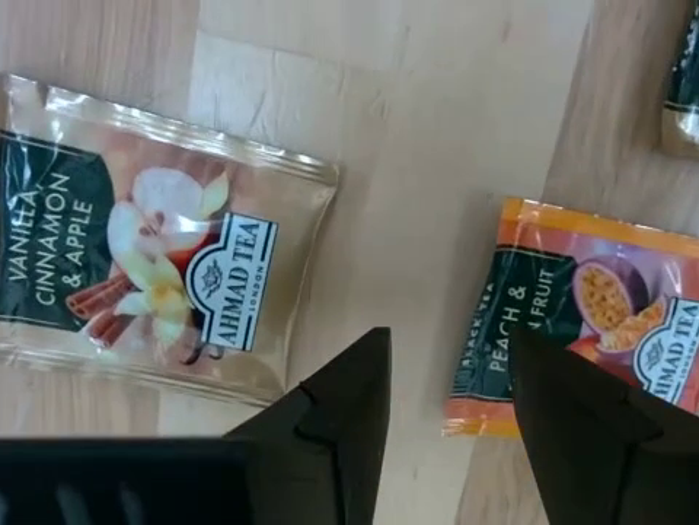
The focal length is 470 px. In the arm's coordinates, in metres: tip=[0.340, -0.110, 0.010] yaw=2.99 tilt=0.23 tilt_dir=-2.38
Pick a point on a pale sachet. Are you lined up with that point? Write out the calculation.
Pale sachet: at (153, 263)
Spot straight below the gripper: (438, 326)
Error right in the picture ≈ -0.071 m
Error up in the picture ≈ 0.019 m
Picture right, in the arm's axes = (cos(yaw), sin(yaw)) = (cos(2.99), sin(2.99)) = (-0.989, 0.151)
Picture up, in the arm's axes = (-sin(yaw), cos(yaw)) = (-0.151, -0.989)
Move = error right × picture right + error up × picture up = -0.071 × (-0.989, 0.151) + 0.019 × (-0.151, -0.989) = (0.067, -0.030) m
Target = tip + move = (0.340, -0.110) + (0.067, -0.030) = (0.407, -0.140) m
Length of the move = √(0.067² + (-0.030)²) = 0.073 m
Lined up (within 0.02 m)? 0.073 ≥ 0.02, so no
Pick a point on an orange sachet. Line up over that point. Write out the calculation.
Orange sachet: at (612, 312)
Spot straight below the gripper: (438, 326)
Error right in the picture ≈ 0.048 m
Error up in the picture ≈ 0.002 m
Picture right, in the arm's axes = (cos(yaw), sin(yaw)) = (cos(2.99), sin(2.99)) = (-0.989, 0.151)
Picture up, in the arm's axes = (-sin(yaw), cos(yaw)) = (-0.151, -0.989)
Move = error right × picture right + error up × picture up = 0.048 × (-0.989, 0.151) + 0.002 × (-0.151, -0.989) = (-0.048, 0.005) m
Target = tip + move = (0.340, -0.110) + (-0.048, 0.005) = (0.292, -0.105) m
Length of the move = √((-0.048)² + 0.005²) = 0.048 m
Lined up to begin with (within 0.02 m)? 0.048 ≥ 0.02, so no
